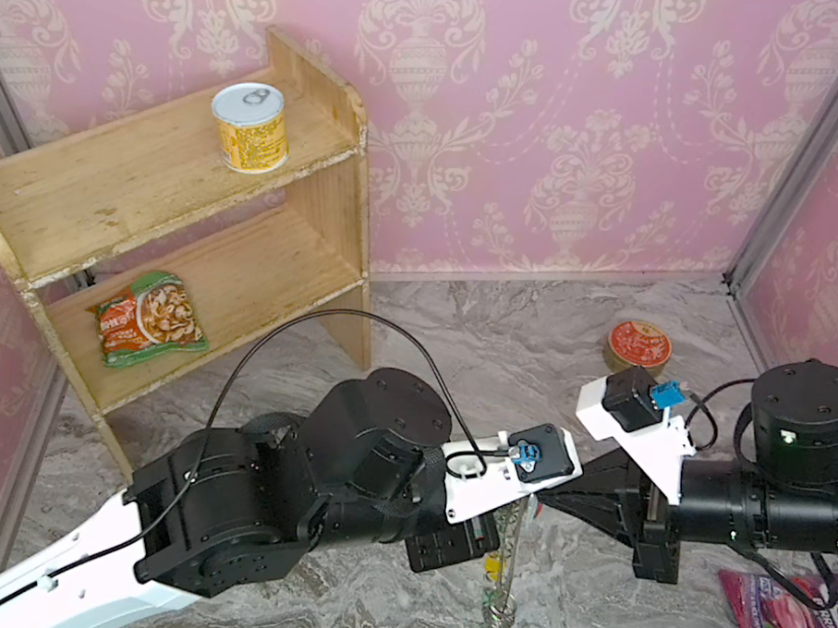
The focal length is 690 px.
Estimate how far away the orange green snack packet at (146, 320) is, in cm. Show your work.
Actual size ≈ 12.4 cm
Edge pixels: (97, 334), (195, 307)
Size in pixels = √((195 − 97)² + (334 − 307)²) = 102 px
Depth = focal length × actual size ÷ size in pixels = 690 × 12.4 ÷ 102 = 83.9 cm
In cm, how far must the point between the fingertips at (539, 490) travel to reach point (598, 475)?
5.7
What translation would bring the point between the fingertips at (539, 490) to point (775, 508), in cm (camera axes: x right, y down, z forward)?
12.4, -1.2, -10.5
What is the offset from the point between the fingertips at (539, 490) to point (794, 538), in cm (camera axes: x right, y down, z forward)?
13.5, 0.7, -10.7
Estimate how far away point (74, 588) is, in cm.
37.1
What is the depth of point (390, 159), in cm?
108.4
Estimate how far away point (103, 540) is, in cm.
37.7
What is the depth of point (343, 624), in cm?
84.9
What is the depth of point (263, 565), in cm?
37.8
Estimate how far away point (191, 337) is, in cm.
86.9
